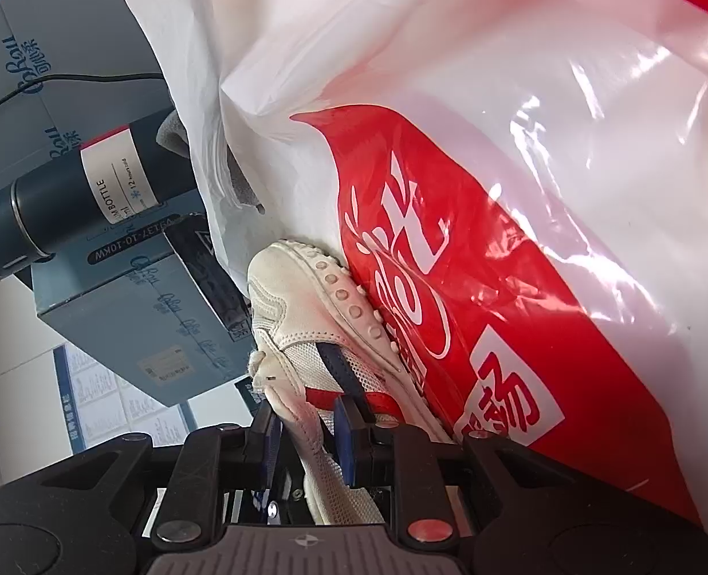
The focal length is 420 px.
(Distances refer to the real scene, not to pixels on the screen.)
| range the point at (431, 208) to the point at (54, 277) | 47 centimeters |
| the point at (309, 342) camera distance | 17 centimeters |
| the point at (394, 263) depth estimate | 14 centimeters |
| depth at the point at (239, 452) | 9 centimeters |
| viewer distance to the point at (431, 208) | 11 centimeters |
| distance from camera to the point at (185, 24) | 15 centimeters |
